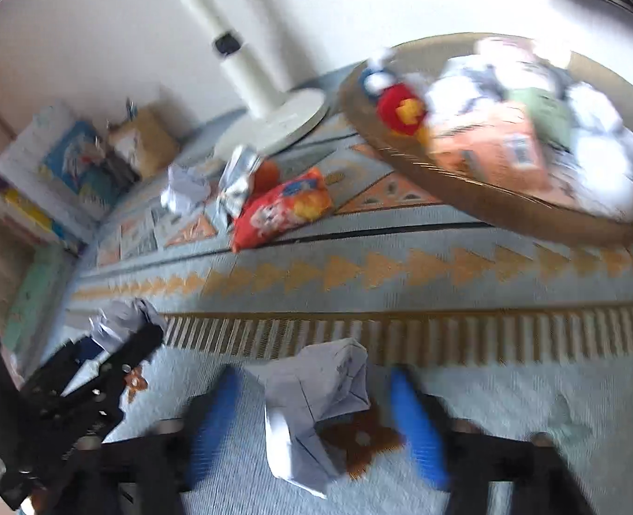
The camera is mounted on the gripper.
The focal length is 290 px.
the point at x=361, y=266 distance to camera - 7 in
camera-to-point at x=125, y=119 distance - 17 in
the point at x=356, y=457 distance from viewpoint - 4 in
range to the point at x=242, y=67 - 11 in
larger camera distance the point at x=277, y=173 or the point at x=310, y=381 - the point at x=277, y=173
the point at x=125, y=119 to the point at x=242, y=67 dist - 13 in
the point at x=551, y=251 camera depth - 5 in
